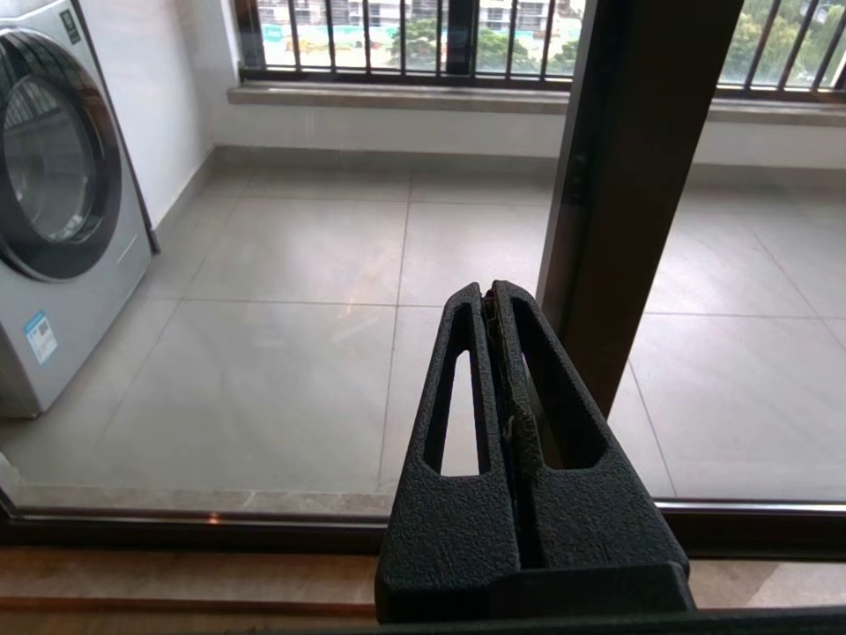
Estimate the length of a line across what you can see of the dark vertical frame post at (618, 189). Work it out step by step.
Real size ≈ 12.3 cm
Endpoints: (559, 170), (676, 208)
Apparent size = √((676 - 559)² + (208 - 170)²) = 123 px
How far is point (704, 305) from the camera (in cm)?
162.0
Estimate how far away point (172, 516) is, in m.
1.063
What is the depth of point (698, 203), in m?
2.044
